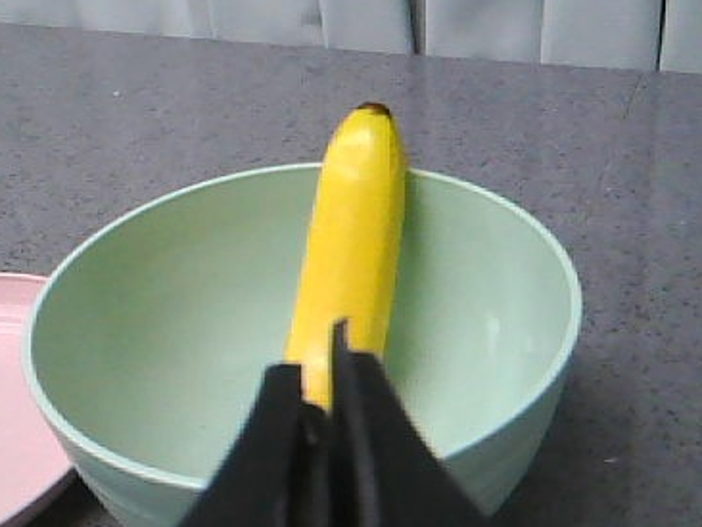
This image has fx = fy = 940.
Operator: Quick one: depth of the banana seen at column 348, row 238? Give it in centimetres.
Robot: The banana seen at column 348, row 238 sits about 38.4 centimetres away.
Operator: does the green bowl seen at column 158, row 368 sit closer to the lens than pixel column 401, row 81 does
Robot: Yep.
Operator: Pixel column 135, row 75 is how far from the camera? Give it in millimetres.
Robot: The camera is 811 millimetres from pixel column 135, row 75.
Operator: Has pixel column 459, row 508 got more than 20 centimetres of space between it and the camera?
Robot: Nope.
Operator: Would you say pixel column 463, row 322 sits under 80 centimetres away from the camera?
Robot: Yep.
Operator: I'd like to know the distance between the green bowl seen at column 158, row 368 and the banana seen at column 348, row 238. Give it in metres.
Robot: Best guess: 0.100 metres.
